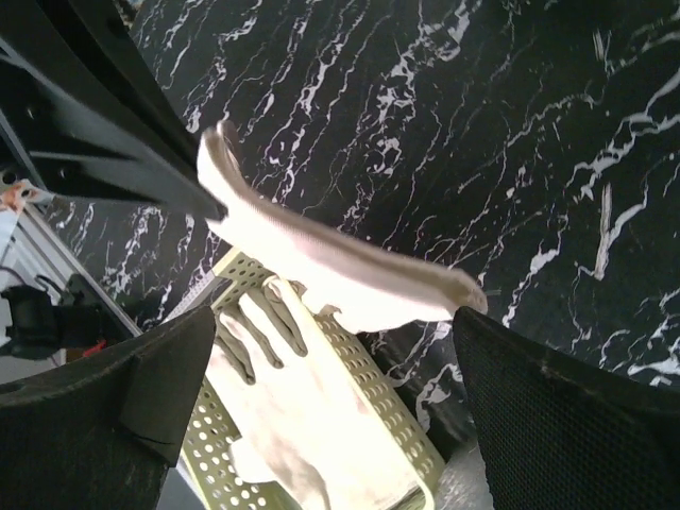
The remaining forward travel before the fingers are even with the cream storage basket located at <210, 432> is 7 cm.
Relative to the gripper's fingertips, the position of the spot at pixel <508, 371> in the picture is lower.
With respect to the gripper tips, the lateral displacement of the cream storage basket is 14 cm left.
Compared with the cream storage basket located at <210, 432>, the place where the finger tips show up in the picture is higher.
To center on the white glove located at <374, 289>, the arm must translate right.
